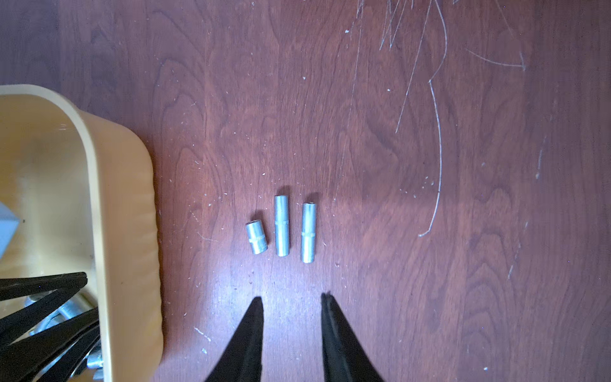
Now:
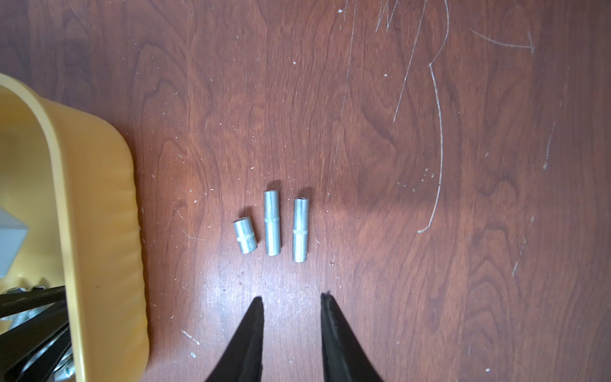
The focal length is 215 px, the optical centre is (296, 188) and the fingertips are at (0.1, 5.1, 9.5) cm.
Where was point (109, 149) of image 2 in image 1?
[133, 155]
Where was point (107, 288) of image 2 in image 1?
[129, 285]
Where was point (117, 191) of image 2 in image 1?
[139, 194]
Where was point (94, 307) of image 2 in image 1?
[119, 302]
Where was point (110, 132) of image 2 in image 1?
[134, 140]
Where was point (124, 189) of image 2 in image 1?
[145, 192]
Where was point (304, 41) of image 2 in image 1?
[313, 58]
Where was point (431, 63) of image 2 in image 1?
[430, 79]
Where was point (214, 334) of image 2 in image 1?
[225, 331]
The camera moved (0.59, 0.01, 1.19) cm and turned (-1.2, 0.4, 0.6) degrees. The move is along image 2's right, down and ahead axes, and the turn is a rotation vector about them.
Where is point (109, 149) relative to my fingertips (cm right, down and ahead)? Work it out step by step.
In image 1: (133, 155)
Lens distortion: small
With the camera's turn undone = (133, 155) rotated by (1.2, -0.4, -0.6) degrees = (130, 152)
Parallax in x = 130 - 109 = 21 px
Pixels from centre = 130 - 296 = -166 px
Depth = (focal length * move right - pixels from centre * move ahead) / parallax = (215 * 0.59 - (-166) * 1.19) / 21 = (126.85 - (-197.54)) / 21 = 324.39 / 21 = 15.4 cm
Right of the camera ~ -13.4 cm
Down from the camera ~ -2.6 cm
From the fingertips = (right, down, depth) - fingertips = (-13.4, -2.6, 15.4) - (0.1, 5.1, 9.5) = (-13.5, -7.7, 5.9) cm
Between the fingers? no
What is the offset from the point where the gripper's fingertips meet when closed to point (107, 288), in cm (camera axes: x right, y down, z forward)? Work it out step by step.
In image 1: (129, 285)
Lens distortion: small
With the camera's turn undone = (129, 285) rotated by (1.2, -0.4, -0.6) degrees = (129, 282)
Parallax in x = 129 - 107 = 22 px
Pixels from centre = 129 - 296 = -167 px
Depth = (focal length * move right - pixels from centre * move ahead) / parallax = (215 * 0.59 - (-167) * 1.19) / 22 = (126.85 - (-198.73)) / 22 = 325.58 / 22 = 14.8 cm
Right of the camera ~ -13.1 cm
Down from the camera ~ 6.5 cm
From the fingertips = (right, down, depth) - fingertips = (-13.1, 6.5, 14.8) - (0.1, 5.1, 9.5) = (-13.2, 1.4, 5.3) cm
Between the fingers? no
